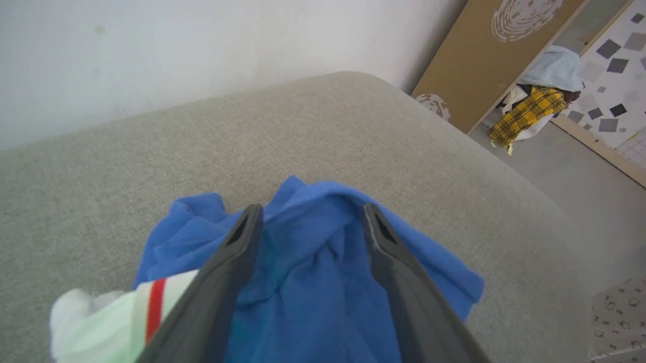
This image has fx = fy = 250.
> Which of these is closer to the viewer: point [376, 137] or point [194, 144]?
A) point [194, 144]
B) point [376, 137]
A
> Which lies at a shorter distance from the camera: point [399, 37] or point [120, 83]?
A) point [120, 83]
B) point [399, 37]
A
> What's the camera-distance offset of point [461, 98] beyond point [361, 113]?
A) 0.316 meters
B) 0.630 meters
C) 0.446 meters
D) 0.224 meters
C
